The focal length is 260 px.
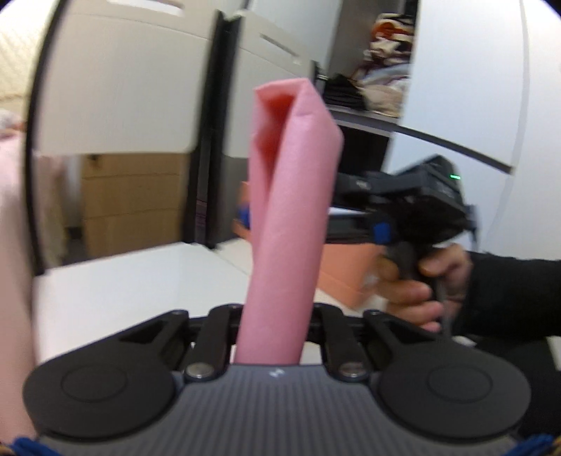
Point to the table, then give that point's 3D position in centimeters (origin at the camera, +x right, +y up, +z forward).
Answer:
(133, 281), at (-23.4, -7.4, 37.3)

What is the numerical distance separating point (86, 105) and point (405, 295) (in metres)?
0.452

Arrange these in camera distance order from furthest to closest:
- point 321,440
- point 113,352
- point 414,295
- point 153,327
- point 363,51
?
1. point 363,51
2. point 414,295
3. point 153,327
4. point 113,352
5. point 321,440

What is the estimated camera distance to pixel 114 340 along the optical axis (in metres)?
0.066

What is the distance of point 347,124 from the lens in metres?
0.776

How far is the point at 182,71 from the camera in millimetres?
361

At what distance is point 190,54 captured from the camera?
358 mm

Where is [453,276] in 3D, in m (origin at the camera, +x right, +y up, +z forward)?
(0.161, -0.037, 0.197)

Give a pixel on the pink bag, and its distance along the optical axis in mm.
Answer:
[295, 210], 91 mm

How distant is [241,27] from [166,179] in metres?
0.722

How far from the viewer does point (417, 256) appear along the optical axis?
19.2 centimetres

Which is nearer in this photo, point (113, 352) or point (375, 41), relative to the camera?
point (113, 352)

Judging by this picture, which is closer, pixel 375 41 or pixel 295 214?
pixel 295 214

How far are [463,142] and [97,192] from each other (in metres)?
1.211

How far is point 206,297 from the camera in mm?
385

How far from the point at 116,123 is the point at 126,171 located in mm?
619

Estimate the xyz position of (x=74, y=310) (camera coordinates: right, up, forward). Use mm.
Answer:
(-283, -104, 271)

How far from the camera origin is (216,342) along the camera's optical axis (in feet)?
0.245

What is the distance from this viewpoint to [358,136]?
970 mm
